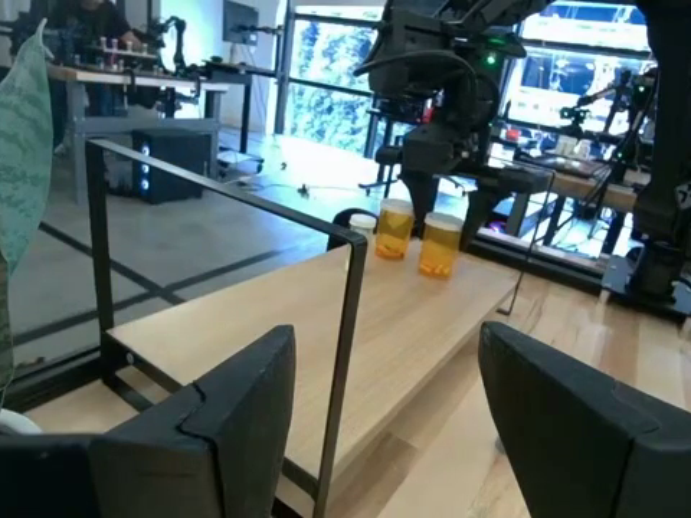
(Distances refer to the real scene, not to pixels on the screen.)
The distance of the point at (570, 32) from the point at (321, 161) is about 225.2 centimetres.
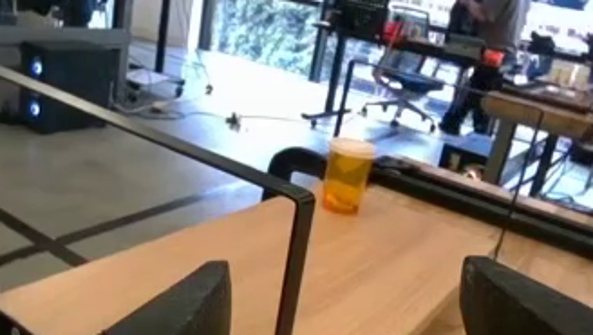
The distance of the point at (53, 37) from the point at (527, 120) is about 243.3 centimetres.
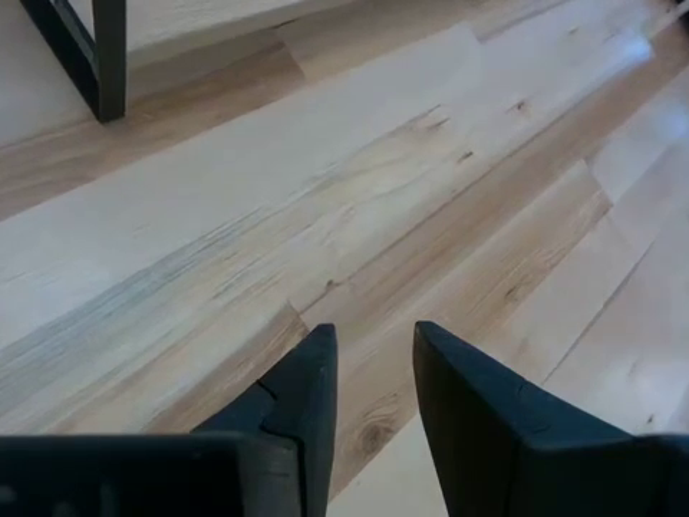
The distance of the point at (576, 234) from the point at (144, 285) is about 28.4 centimetres.
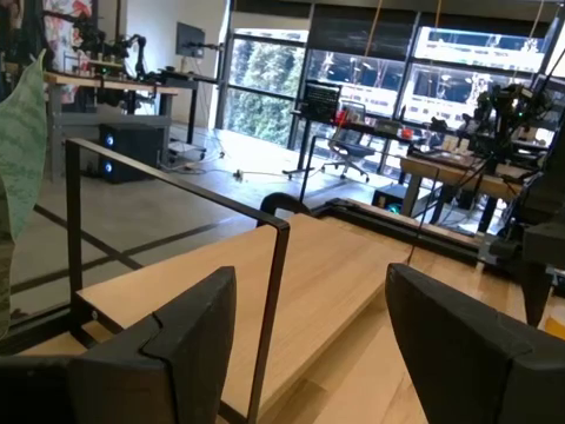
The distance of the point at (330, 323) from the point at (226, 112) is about 455.8 centimetres.
